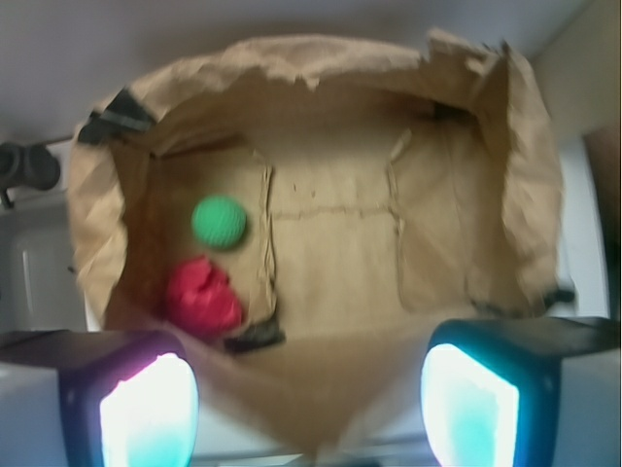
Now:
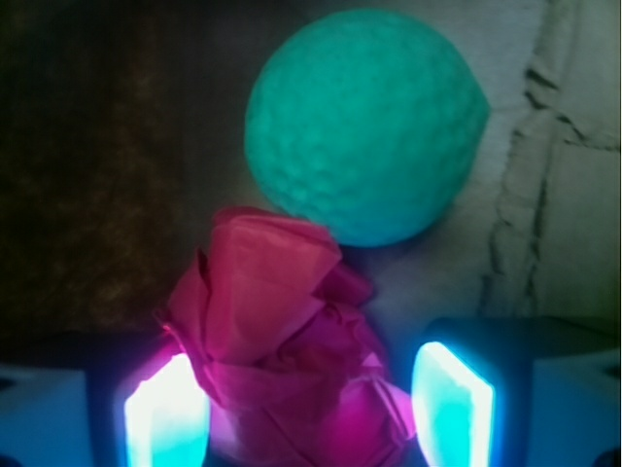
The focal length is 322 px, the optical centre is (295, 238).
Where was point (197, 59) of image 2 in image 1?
[167, 207]
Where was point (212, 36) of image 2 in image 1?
[171, 200]
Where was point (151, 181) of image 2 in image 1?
[156, 248]
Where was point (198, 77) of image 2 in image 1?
[168, 213]
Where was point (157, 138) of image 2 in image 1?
[156, 234]
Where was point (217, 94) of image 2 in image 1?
[175, 218]
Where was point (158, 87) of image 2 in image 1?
[155, 218]
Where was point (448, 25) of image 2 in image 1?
[239, 193]
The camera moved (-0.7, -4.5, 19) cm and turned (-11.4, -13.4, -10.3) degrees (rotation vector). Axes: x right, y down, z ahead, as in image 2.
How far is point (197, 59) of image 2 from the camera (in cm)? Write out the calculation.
Same point in image 1: (167, 207)
Lens distortion: small
Corrected for the turn = (167, 207) rotated by (11.4, 13.4, 10.3) degrees = (257, 128)
Parallax in y = 128 - 59 = 69 px
Pixels from centre = 128 - 238 = -110 px
Depth = (focal length * move down - pixels from centre * move ahead) / parallax = (322 * (-4.5) - (-110) * 19) / 69 = (-1449 - (-2090)) / 69 = 641 / 69 = 9.3 cm
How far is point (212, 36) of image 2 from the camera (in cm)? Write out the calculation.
Same point in image 1: (171, 200)
Lens distortion: too large to triangulate
Estimated depth ≈ 8.4 cm
